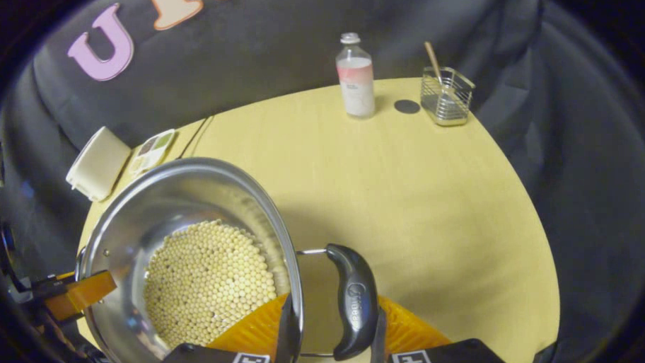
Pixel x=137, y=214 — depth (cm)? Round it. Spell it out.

eighteen centimetres

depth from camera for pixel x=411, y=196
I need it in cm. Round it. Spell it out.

twenty-nine centimetres

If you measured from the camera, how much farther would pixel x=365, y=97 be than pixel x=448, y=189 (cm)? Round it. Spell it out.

eight centimetres

